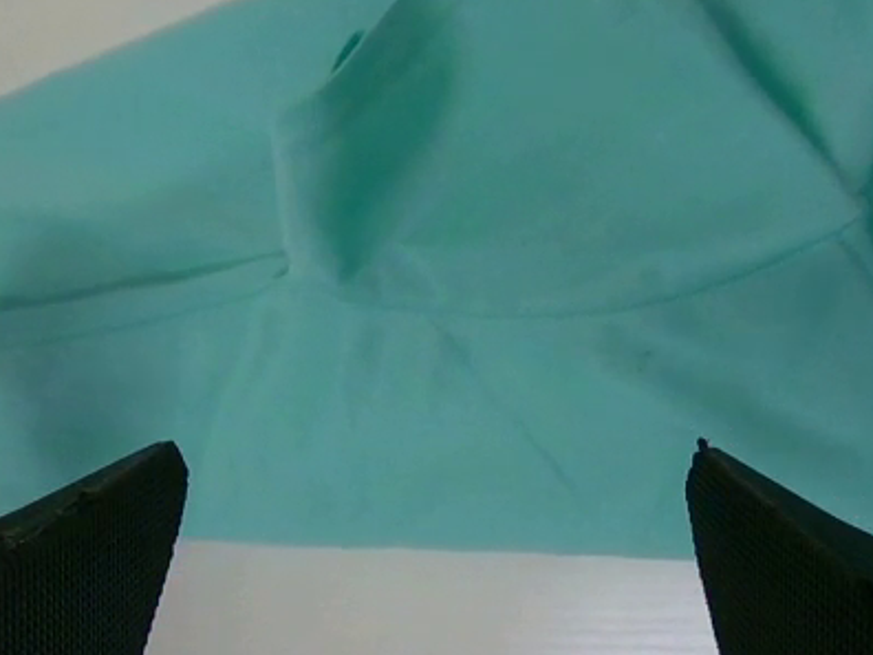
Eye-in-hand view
<question>Distance the end effector must still advance to draw even with the teal shirt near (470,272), in m?</question>
<answer>Something like 0.13 m.</answer>
